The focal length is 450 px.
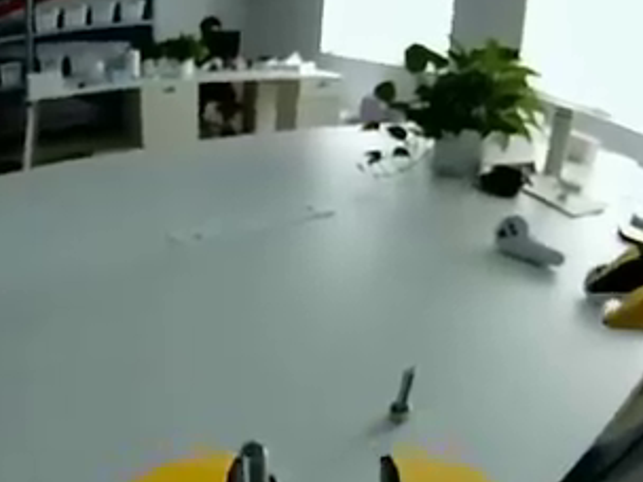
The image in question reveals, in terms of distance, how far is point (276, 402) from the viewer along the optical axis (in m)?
0.40

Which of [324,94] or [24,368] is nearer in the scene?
[24,368]

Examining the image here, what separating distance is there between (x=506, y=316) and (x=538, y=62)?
2643 millimetres

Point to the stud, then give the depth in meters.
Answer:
[402,392], 0.376 meters

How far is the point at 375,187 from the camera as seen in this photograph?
0.96 m

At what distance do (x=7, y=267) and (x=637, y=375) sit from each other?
893 mm

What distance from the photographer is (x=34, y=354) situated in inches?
16.06

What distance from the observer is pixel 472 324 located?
0.53 meters

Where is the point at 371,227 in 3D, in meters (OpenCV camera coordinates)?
(0.086, -0.024, 0.772)

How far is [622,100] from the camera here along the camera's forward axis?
2.13 meters

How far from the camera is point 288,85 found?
3477mm

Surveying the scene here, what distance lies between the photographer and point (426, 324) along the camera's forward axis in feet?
1.72

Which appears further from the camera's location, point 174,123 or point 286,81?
point 286,81

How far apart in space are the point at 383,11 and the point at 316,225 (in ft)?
11.69

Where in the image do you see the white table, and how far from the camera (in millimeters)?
(125,294), 530 millimeters

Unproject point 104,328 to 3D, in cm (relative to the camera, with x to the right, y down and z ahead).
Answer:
(-24.8, 9.9, 46.4)

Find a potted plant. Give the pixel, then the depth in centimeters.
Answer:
[466, 102], 97.7 centimeters

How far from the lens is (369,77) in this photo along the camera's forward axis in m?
3.94

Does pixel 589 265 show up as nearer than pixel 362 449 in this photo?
No

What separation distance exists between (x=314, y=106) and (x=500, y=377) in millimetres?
3273
